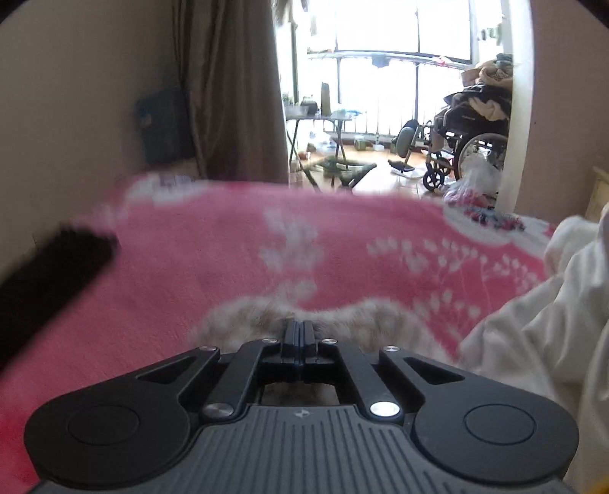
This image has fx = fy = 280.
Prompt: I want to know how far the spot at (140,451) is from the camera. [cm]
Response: 3.7 cm

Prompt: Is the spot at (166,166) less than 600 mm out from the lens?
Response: No

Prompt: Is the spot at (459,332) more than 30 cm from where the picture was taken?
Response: No

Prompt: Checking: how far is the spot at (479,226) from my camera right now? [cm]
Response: 33.3 cm

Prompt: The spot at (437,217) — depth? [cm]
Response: 35.5 cm

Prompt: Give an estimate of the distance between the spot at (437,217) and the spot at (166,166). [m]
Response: 1.273 m

